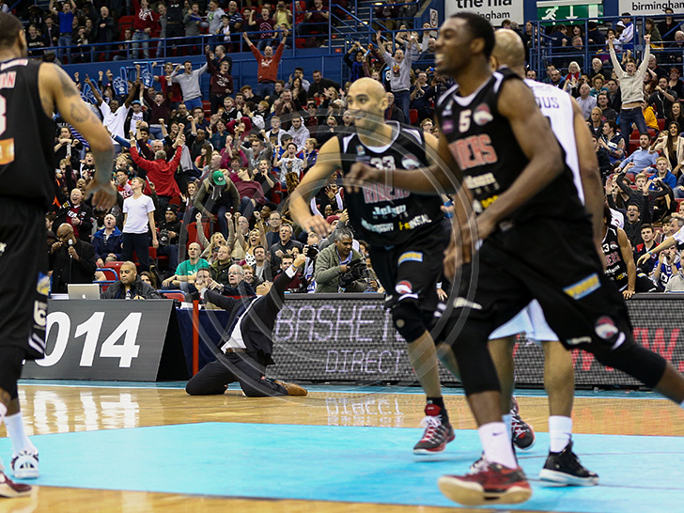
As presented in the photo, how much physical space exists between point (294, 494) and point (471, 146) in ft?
5.92

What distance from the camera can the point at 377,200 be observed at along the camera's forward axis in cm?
649

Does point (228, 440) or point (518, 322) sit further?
point (228, 440)

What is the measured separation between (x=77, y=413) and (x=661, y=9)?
1918 centimetres

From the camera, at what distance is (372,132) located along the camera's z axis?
6538mm

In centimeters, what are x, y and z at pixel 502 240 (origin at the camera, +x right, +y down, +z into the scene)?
(72, -7, 470)

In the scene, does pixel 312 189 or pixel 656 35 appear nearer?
pixel 312 189

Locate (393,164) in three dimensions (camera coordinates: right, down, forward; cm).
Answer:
(32, -57, 654)

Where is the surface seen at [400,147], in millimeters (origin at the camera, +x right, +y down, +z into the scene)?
(371, -685, 6599)

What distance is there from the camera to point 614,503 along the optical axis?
4.58 metres

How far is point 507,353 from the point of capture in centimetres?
589

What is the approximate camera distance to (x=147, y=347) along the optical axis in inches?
551

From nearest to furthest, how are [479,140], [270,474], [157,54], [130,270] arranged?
1. [479,140]
2. [270,474]
3. [130,270]
4. [157,54]

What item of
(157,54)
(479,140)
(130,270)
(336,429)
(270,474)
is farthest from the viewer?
(157,54)

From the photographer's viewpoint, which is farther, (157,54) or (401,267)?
(157,54)

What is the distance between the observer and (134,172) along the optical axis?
21261 millimetres

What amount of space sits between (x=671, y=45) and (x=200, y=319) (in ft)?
49.4

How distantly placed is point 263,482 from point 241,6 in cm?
2452

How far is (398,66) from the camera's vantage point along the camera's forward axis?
67.9 ft

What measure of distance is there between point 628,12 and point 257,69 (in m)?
8.88

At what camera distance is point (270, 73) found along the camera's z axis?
23684 mm

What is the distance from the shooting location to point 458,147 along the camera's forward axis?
187 inches

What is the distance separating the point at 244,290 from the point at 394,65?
9.14 m
